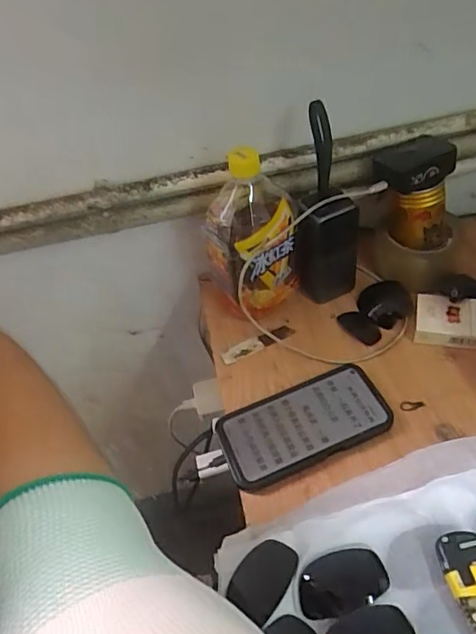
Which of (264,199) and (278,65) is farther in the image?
(264,199)

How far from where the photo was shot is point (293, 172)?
60.1 centimetres

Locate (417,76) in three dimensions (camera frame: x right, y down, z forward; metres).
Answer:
(0.204, -0.273, 0.581)

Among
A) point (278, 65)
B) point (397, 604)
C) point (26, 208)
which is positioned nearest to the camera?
point (397, 604)

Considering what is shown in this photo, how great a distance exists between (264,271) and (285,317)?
0.260 feet

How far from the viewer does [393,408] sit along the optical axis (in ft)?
1.71

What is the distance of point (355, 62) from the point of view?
0.51m

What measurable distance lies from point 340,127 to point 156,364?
442mm

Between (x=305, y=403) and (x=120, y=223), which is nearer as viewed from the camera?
(x=305, y=403)

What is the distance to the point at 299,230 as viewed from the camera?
21.73 inches

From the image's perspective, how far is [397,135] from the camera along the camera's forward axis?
59.3 centimetres

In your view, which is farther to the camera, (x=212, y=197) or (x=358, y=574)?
(x=212, y=197)

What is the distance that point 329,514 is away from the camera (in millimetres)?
361

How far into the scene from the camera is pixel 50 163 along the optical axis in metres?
0.56

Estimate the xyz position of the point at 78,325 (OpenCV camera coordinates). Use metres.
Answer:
(-0.226, 0.012, 0.750)

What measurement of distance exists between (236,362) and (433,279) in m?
0.25

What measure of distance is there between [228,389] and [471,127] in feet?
1.37

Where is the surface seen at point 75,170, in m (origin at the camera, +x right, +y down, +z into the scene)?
(-0.178, -0.161, 0.570)

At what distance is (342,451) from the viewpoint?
1.642 feet

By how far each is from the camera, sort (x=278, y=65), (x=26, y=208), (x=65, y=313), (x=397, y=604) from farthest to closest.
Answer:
1. (x=65, y=313)
2. (x=26, y=208)
3. (x=278, y=65)
4. (x=397, y=604)

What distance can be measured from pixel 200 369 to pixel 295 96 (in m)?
0.44

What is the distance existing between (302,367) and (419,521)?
25.3 centimetres

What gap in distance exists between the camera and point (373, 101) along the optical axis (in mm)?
610
